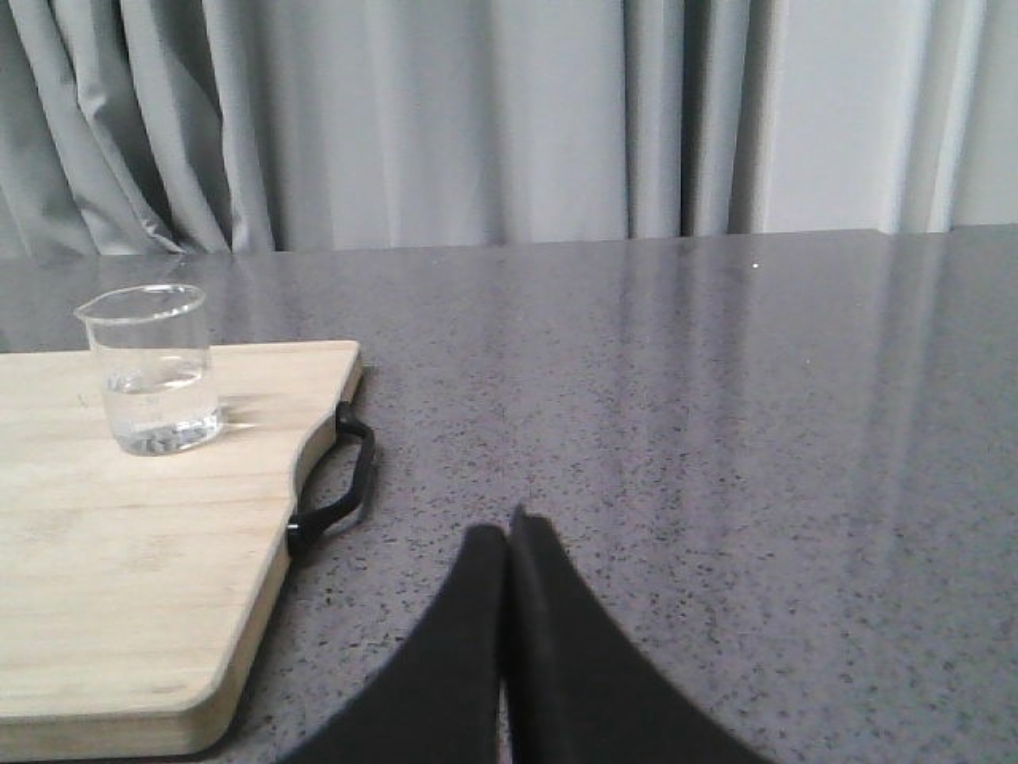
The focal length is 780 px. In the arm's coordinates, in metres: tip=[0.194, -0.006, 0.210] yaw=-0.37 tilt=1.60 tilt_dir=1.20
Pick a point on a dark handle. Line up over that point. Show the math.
Dark handle: pixel (306, 526)
Going straight down, the gripper lands: below the image
Gap right in the image ≈ -0.080 m
Gap up in the image ≈ 0.149 m
Image right, in the arm's axes = (cos(yaw), sin(yaw)) = (cos(-0.37), sin(-0.37)) = (0.932, -0.362)
Image up, in the arm's axes = (-sin(yaw), cos(yaw)) = (0.362, 0.932)
Move = gap right · image right + gap up · image up = -0.080 · (0.932, -0.362) + 0.149 · (0.362, 0.932) = (-0.021, 0.168) m
Goal = tip + move = (0.194, -0.006) + (-0.021, 0.168) = (0.173, 0.162) m
Distance to move = √((-0.021)² + 0.168²) = 0.169 m
Lined up before moving (within 0.02 m)? 0.169 ≥ 0.02, so no
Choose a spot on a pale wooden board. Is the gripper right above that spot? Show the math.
Pale wooden board: pixel (143, 564)
Going straight down, the gripper lands: below the image
Gap right in the image ≈ -0.125 m
Gap up in the image ≈ 0.120 m
Image right, in the arm's axes = (cos(yaw), sin(yaw)) = (cos(-0.37), sin(-0.37)) = (0.932, -0.362)
Image up, in the arm's axes = (-sin(yaw), cos(yaw)) = (0.362, 0.932)
Move = gap right · image right + gap up · image up = -0.125 · (0.932, -0.362) + 0.120 · (0.362, 0.932) = (-0.073, 0.157) m
Goal = tip + move = (0.194, -0.006) + (-0.073, 0.157) = (0.121, 0.151) m
Distance to move = √((-0.073)² + 0.157²) = 0.173 m
Lined up (within 0.02 m)? 0.173 ≥ 0.02, so no
